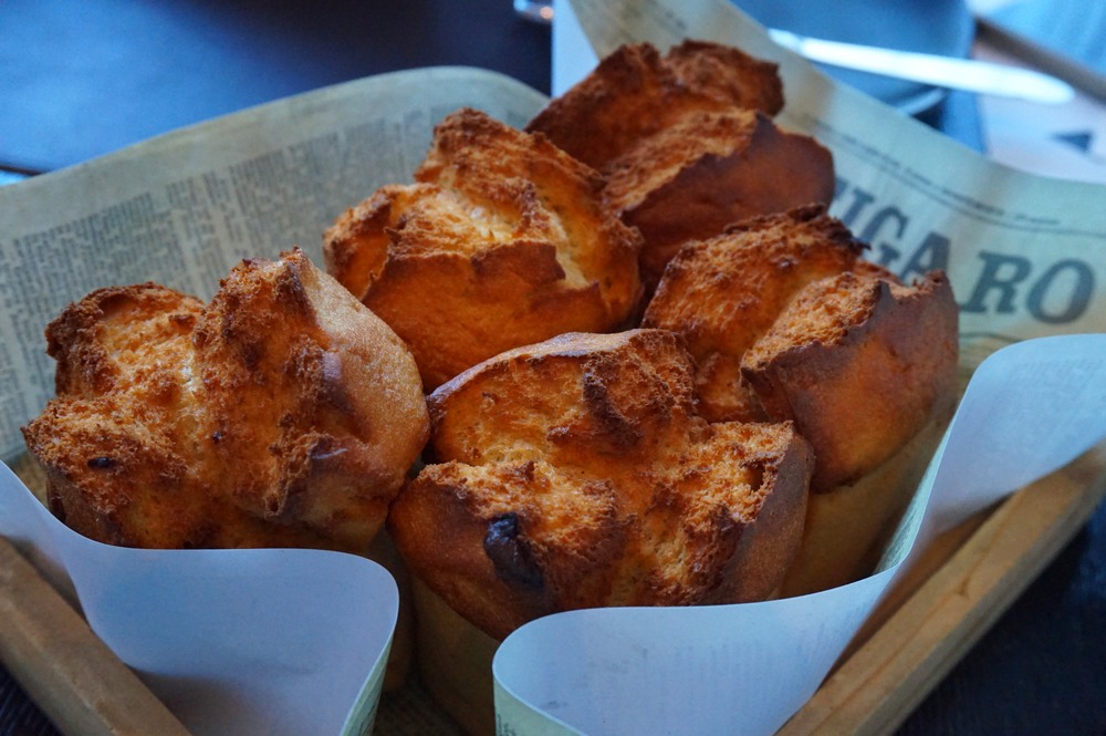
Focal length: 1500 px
<question>The silver knife seen at (930,69) is how far from the camera?
A) 52.0 centimeters
B) 28.8 centimeters
C) 94.0 centimeters
D) 169.9 centimeters</question>
<answer>A) 52.0 centimeters</answer>
<question>Estimate the distance that separates the baked bread loaf seen at (597,486) and the silver knife seen at (930,69).
A) 19.8 centimeters
B) 29.6 centimeters
C) 13.2 centimeters</question>
<answer>B) 29.6 centimeters</answer>
